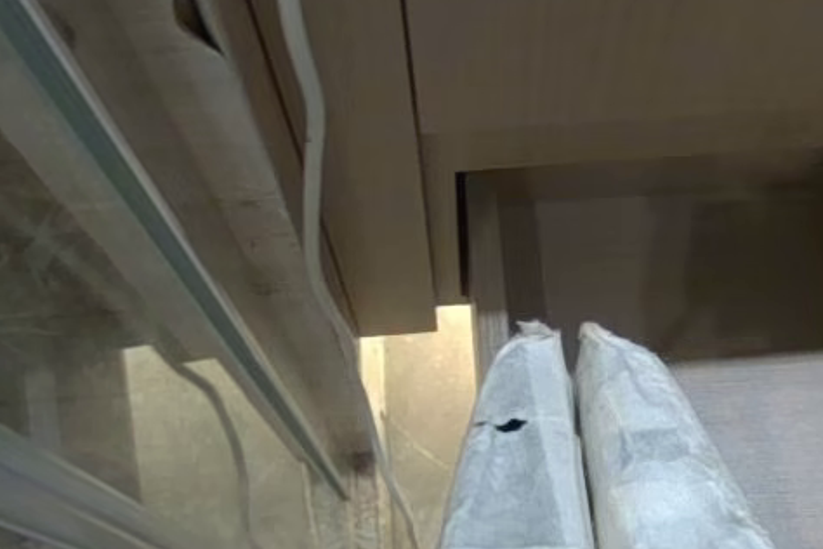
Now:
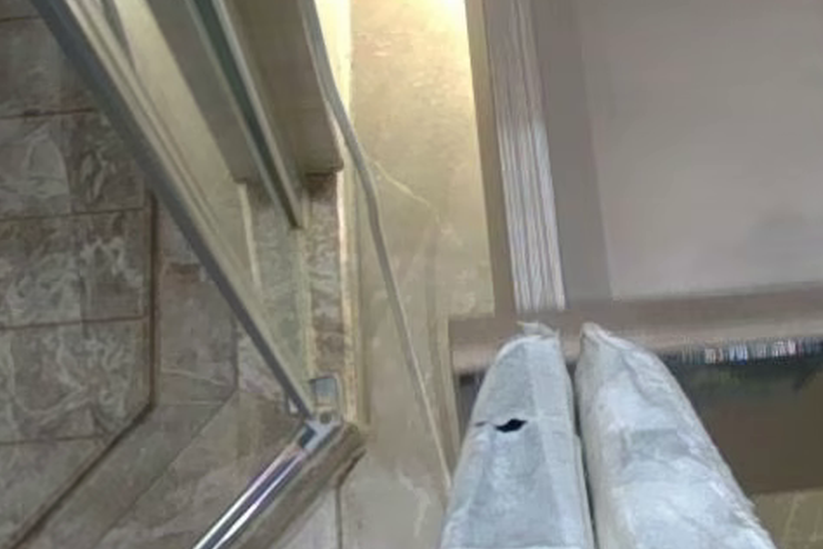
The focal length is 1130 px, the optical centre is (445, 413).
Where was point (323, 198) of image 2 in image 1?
[366, 474]
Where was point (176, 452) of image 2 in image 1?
out of view
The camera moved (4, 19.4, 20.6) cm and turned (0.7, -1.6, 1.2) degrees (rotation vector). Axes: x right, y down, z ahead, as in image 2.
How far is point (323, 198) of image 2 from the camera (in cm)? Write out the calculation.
Match in image 1: (366, 474)
Lens distortion: small
With the camera's turn undone = (366, 474) rotated by (-0.7, 1.6, -1.2) degrees = (399, 489)
Parallax in y = 489 − 198 = 291 px
Pixels from centre = 489 − 413 = 76 px
Depth = (focal length × move down − pixels from centre × move ahead) ÷ parallax = (1130 × 19.4 − 76 × 20.6) ÷ 291 = (21922 − 1565.6) ÷ 291 = 20356.4 ÷ 291 = 70.0 cm
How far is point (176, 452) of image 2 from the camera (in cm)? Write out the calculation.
Match in image 1: out of view, so can't triangulate
Depth ≈ 67.1 cm
